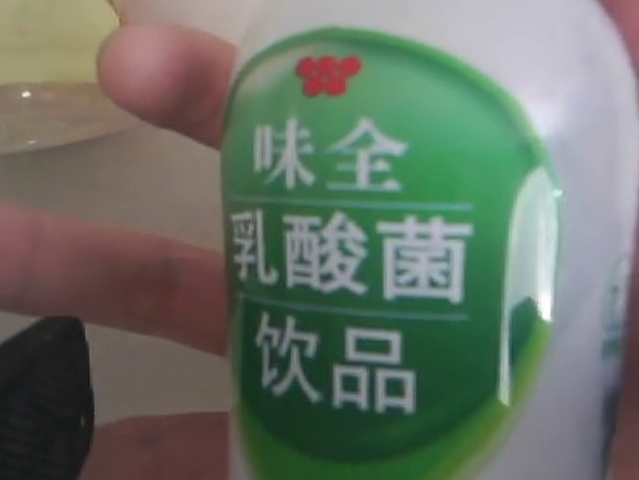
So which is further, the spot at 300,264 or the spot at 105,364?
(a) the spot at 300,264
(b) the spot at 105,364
(b)
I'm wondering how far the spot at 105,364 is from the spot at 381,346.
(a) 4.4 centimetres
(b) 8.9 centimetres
(a)
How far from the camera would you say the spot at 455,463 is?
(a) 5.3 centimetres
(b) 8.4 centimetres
(b)
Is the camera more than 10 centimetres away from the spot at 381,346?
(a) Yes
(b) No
(b)
